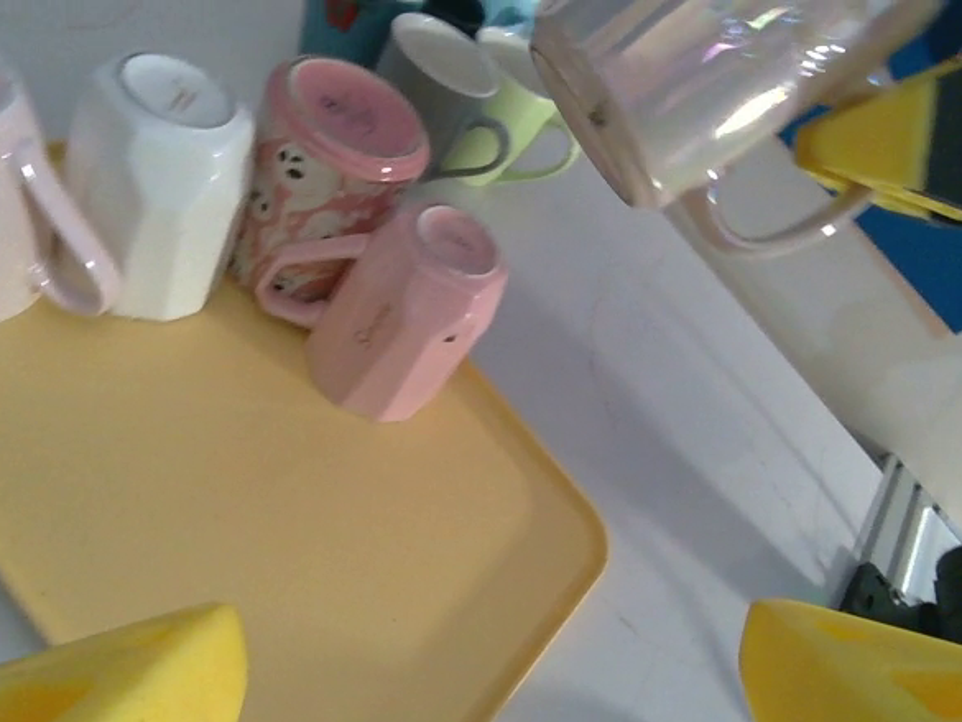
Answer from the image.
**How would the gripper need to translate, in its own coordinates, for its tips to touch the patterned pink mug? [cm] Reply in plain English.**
Head 7.9 cm to the left, 2.9 cm up and 25.6 cm forward.

